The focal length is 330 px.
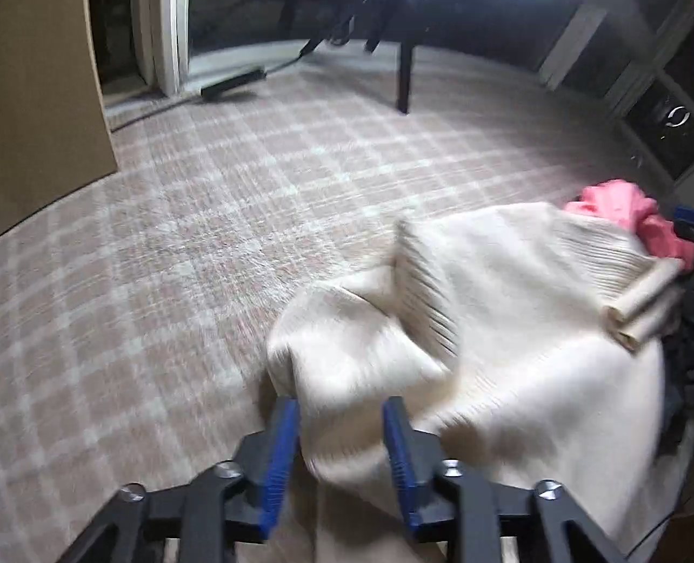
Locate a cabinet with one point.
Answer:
(670,72)

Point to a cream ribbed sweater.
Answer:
(523, 340)

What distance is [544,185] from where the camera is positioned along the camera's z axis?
0.32 metres

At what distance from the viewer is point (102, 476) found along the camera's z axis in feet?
0.37

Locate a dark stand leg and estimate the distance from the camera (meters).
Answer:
[404,77], 0.323 meters

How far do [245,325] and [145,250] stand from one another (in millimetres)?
84

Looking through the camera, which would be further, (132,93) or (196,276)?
(132,93)

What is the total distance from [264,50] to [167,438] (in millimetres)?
429

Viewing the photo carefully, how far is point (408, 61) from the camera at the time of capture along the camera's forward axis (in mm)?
318

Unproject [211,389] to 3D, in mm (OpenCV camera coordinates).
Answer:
(-68, 53, 151)

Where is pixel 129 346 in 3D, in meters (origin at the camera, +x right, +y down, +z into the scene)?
(-0.118, 0.032, 0.150)

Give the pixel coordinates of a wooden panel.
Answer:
(4, 103)

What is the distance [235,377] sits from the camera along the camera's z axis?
0.516 ft

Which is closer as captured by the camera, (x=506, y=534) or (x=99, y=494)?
(x=506, y=534)

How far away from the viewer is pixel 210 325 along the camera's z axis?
0.17 m

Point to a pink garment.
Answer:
(632, 217)

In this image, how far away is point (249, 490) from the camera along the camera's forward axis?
62 millimetres

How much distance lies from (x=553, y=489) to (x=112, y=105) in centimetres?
43.2

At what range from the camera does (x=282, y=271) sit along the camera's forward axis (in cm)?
19.2

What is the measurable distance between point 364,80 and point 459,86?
6.35 inches

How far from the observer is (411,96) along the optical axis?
0.34m

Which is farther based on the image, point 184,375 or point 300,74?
point 300,74
